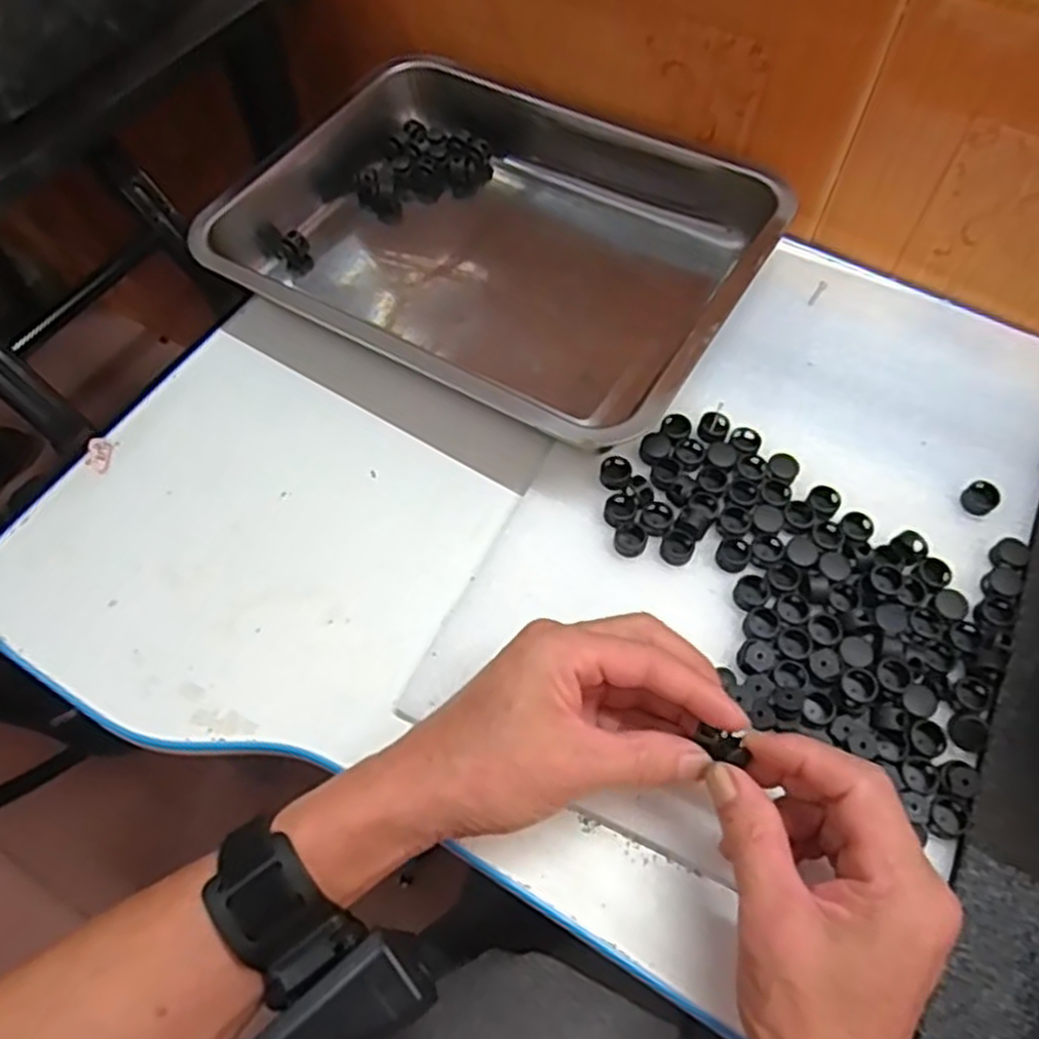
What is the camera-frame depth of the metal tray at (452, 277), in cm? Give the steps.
Edge pixels: (297, 140), (715, 336)
True size across the view ≈ 29.0 cm
Apparent size = sqrt((715 - 297)^2 + (336 - 140)^2) = 462 px
Focal length ≈ 800 px
Depth = focal length * true size / apparent size = 800 * 29.0 / 462 = 50.2 cm
